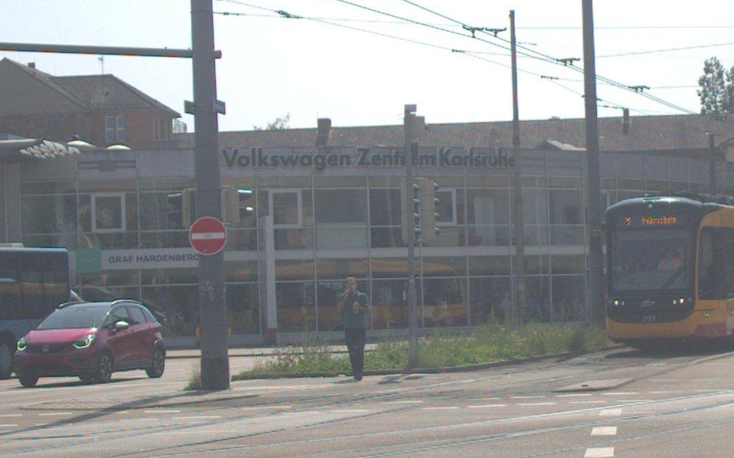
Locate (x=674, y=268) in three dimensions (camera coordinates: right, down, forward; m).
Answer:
(6.67, 0.85, 50.24)

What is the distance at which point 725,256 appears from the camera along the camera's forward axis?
5096 centimetres

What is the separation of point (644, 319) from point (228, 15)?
16198mm

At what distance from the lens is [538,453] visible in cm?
2079

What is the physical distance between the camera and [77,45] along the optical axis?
124ft

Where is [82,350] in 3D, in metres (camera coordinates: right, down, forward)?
(-5.28, 2.25, 43.22)

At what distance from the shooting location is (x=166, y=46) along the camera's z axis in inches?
1462

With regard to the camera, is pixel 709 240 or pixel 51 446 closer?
pixel 51 446

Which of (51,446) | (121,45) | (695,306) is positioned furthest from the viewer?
(695,306)

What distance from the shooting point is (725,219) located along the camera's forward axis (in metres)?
50.3

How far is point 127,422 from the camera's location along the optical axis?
27825mm

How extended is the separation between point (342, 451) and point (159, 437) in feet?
11.8

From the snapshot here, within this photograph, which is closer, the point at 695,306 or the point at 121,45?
the point at 121,45

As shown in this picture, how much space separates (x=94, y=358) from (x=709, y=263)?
1512 cm

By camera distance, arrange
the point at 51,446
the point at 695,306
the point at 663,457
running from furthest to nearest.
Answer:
the point at 695,306
the point at 51,446
the point at 663,457

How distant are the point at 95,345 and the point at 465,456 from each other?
2333 centimetres

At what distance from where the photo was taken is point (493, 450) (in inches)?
841

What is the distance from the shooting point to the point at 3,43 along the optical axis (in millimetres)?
38115

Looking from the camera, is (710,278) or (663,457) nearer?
(663,457)

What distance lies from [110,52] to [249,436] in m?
13.9

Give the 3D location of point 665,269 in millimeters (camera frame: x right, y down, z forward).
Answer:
(6494, 892, 50424)

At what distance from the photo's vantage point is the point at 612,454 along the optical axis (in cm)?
2000

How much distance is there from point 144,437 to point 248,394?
882cm
